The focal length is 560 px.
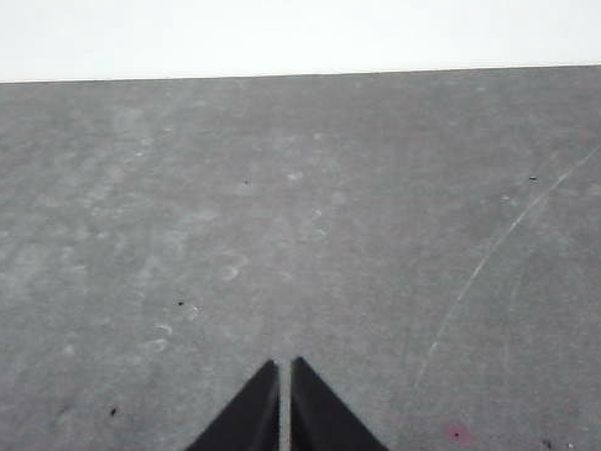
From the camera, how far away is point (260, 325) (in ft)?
1.012

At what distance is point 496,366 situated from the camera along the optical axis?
0.277 metres

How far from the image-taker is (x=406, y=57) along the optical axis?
680 mm

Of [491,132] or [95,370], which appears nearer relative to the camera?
[95,370]

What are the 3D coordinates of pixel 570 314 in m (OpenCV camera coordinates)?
(0.146, 0.049, 0.308)

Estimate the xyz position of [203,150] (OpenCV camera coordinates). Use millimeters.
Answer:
(-90, -70, 519)

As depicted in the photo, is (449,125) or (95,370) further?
(449,125)

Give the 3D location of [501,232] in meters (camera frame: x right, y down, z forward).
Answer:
(0.134, 0.005, 0.379)

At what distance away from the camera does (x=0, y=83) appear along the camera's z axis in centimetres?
73.1

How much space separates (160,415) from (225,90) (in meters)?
0.475

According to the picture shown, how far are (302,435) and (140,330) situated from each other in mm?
231

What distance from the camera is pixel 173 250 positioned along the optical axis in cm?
37.6

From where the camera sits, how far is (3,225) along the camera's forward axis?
0.413m

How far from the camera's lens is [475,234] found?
37.9 cm

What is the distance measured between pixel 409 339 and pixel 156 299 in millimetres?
150

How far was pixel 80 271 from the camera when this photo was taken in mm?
359

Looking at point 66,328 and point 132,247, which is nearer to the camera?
point 66,328

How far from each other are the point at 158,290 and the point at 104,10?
472 millimetres

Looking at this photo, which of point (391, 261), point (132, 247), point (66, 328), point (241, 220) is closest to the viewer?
point (66, 328)

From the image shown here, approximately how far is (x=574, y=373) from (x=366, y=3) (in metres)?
0.503

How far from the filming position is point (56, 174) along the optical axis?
0.486m

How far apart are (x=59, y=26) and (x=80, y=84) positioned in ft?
0.232

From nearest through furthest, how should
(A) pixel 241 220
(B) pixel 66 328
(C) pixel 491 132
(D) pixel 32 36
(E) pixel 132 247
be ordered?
(B) pixel 66 328, (E) pixel 132 247, (A) pixel 241 220, (C) pixel 491 132, (D) pixel 32 36
